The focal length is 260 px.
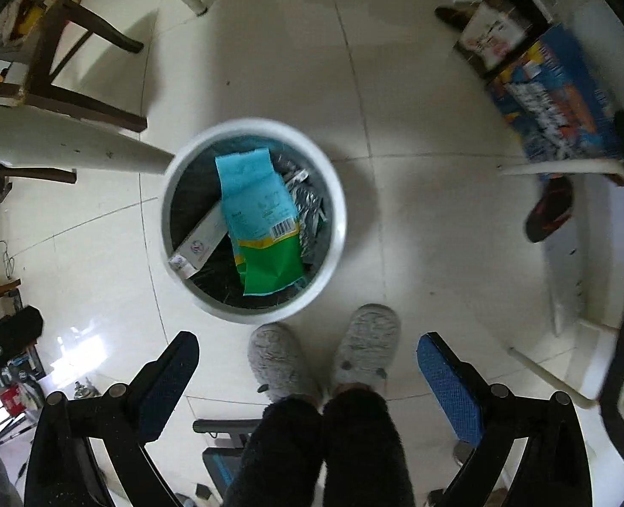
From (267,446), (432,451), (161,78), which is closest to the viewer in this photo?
(267,446)

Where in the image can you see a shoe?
[550,210]

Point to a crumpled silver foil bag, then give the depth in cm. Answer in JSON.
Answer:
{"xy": [310, 208], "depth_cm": 38.0}

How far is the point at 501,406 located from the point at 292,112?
0.605 metres

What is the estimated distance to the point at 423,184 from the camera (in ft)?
1.705

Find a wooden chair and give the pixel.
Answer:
(41, 58)

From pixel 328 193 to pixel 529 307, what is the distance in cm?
65.6

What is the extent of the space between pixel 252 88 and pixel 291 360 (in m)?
0.632

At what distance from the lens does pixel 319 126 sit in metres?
0.527

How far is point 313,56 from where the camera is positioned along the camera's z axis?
50.2 cm

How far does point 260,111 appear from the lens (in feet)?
1.754

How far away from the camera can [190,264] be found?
0.956ft

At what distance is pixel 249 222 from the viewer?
0.327 metres

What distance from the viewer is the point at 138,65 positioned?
0.543 meters

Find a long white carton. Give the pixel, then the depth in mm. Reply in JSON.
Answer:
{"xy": [201, 242], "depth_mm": 309}

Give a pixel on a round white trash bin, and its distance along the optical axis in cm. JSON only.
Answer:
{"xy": [337, 234], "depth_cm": 28.5}

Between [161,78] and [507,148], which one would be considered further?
[161,78]

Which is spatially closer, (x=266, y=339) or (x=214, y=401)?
(x=266, y=339)

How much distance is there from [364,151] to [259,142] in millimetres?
279

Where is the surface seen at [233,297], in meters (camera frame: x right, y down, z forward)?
(-0.107, 0.060, 0.340)

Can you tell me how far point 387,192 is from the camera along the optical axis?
0.531m

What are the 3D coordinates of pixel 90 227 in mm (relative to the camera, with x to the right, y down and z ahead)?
(-726, -89, 632)
